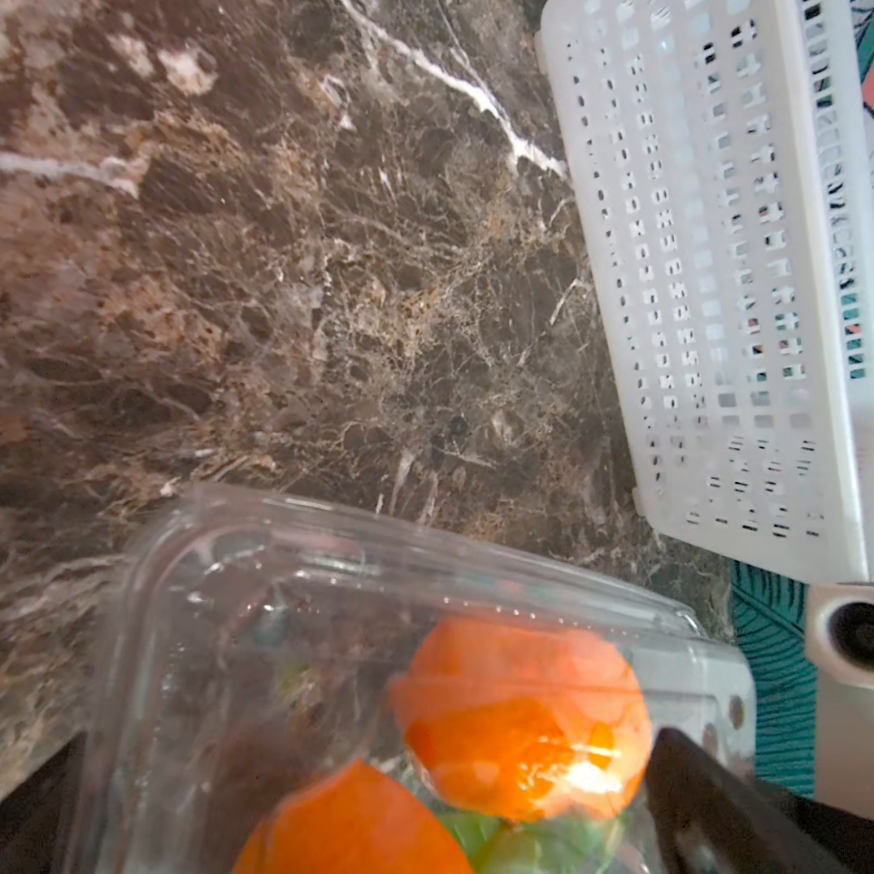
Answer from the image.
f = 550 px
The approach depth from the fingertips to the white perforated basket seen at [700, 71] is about 7.8 inches.
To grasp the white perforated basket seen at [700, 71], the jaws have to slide right.
